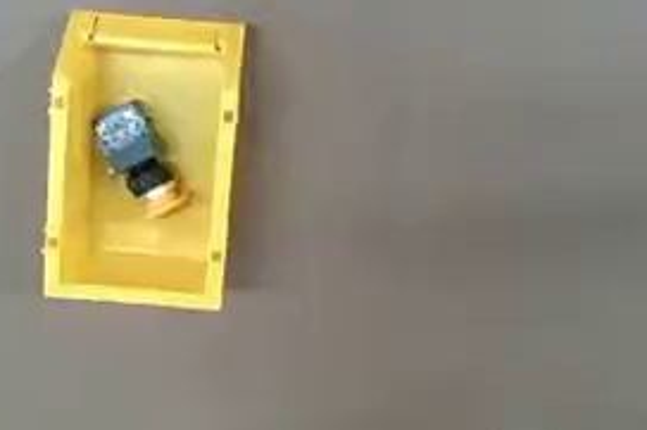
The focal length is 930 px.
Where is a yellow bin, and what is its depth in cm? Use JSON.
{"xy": [110, 250], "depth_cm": 64.6}
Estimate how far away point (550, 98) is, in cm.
64.4
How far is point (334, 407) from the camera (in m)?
0.678
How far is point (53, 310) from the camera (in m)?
0.664
